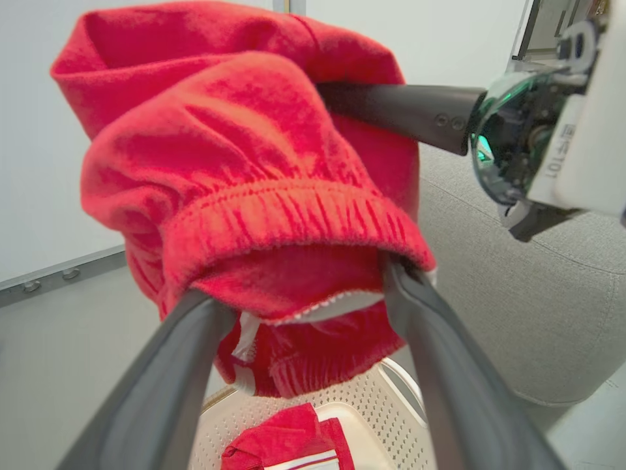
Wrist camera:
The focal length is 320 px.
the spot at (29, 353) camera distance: 61.6 cm.
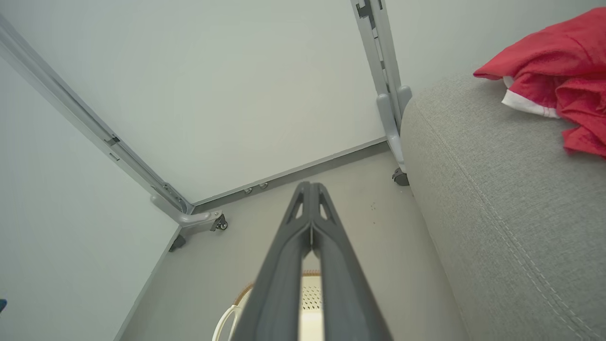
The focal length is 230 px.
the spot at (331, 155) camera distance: 90.9 cm.
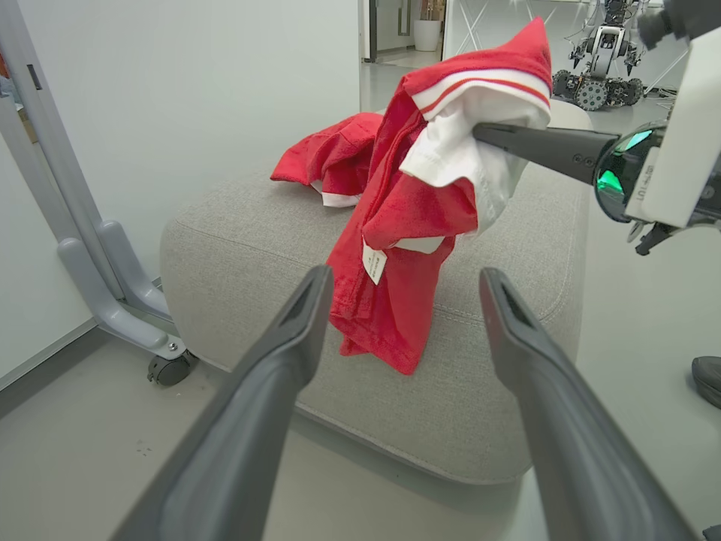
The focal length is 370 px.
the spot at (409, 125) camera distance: 25.3 cm.
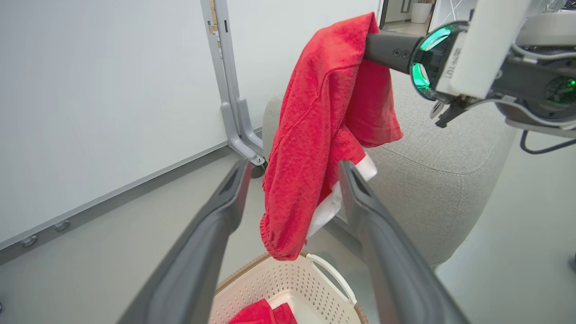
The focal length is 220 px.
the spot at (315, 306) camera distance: 46.7 cm.
